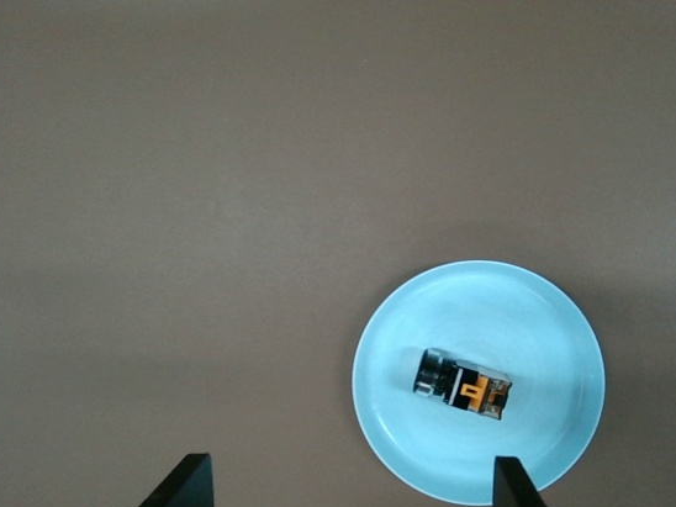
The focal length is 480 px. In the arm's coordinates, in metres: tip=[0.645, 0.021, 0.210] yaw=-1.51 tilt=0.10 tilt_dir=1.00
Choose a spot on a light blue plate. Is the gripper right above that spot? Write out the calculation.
Light blue plate: at (492, 313)
Where the gripper would land: (393, 373)
Offset right in the picture ≈ 0.077 m
Offset up in the picture ≈ 0.045 m
Picture right, in the arm's axes = (cos(yaw), sin(yaw)) = (cos(-1.51), sin(-1.51)) = (0.061, -0.998)
Picture up, in the arm's axes = (-sin(yaw), cos(yaw)) = (0.998, 0.061)
Move = offset right × picture right + offset up × picture up = 0.077 × (0.061, -0.998) + 0.045 × (0.998, 0.061) = (0.050, -0.074) m
Goal = tip + move = (0.645, 0.021) + (0.050, -0.074) = (0.695, -0.053) m
Distance to move = √(0.050² + (-0.074)²) = 0.089 m
Lined up (within 0.02 m)? 0.089 ≥ 0.02, so no
